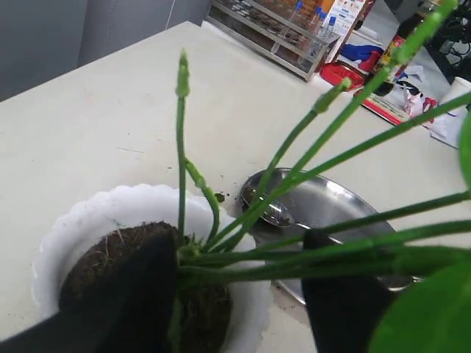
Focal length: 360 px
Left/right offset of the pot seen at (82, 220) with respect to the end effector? left by 0.087 meters
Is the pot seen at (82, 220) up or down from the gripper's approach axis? down
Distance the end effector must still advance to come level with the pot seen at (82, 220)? 0.079 meters
